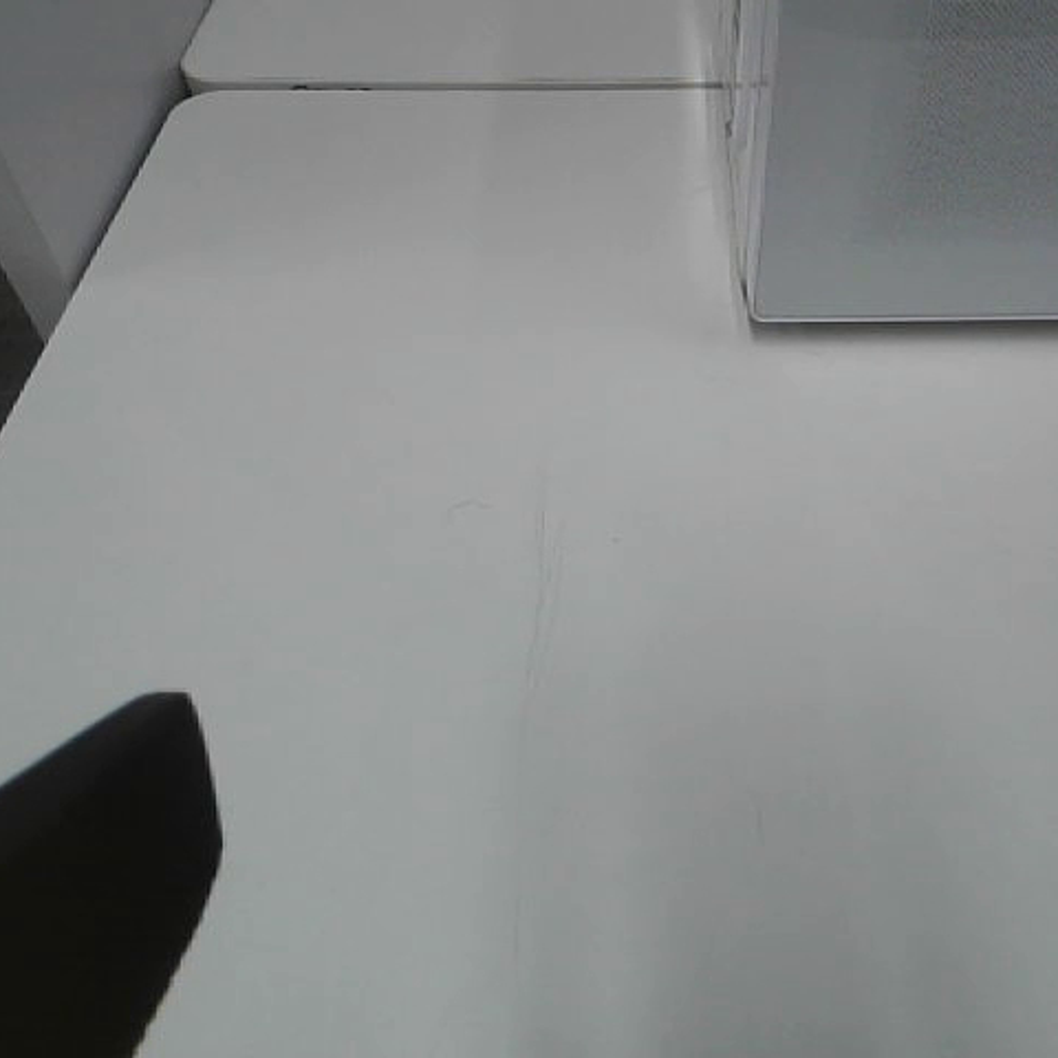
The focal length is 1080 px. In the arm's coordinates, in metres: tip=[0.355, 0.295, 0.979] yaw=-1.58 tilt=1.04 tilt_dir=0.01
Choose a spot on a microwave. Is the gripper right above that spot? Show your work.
Microwave: at (946, 159)
Going straight down, the gripper lands: below the picture
Offset right in the picture ≈ 0.123 m
Offset up in the picture ≈ 0.345 m
Picture right, in the arm's axes = (cos(yaw), sin(yaw)) = (cos(-1.58), sin(-1.58)) = (-0.009, -1.000)
Picture up, in the arm's axes = (-sin(yaw), cos(yaw)) = (1.000, -0.009)
Move = offset right × picture right + offset up × picture up = 0.123 × (-0.009, -1.000) + 0.345 × (1.000, -0.009) = (0.344, -0.126) m
Goal = tip + move = (0.355, 0.295) + (0.344, -0.126) = (0.699, 0.169) m
Distance to move = √(0.344² + (-0.126)²) = 0.366 m
Lined up (within 0.02 m)? 0.366 ≥ 0.02, so no
